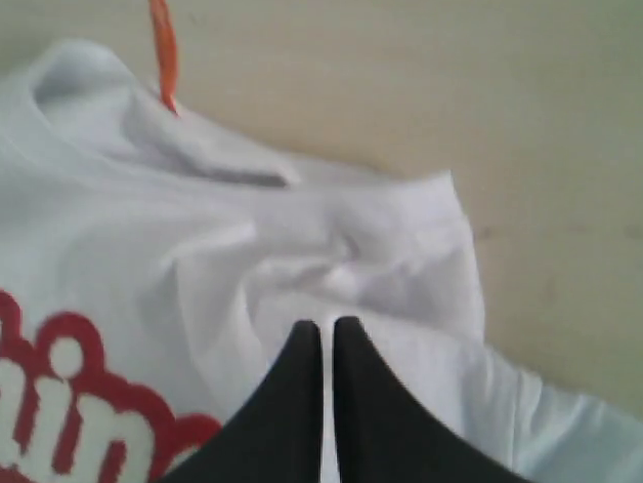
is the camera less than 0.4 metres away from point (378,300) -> Yes.
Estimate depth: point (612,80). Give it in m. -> Depth: 0.189 metres.
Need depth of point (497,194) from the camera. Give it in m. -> I'd say 0.196 metres.
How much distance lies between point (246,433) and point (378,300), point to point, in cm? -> Estimated: 13.3 centimetres.
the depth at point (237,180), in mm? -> It's about 227 millimetres away.
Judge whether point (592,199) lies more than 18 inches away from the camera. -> No.
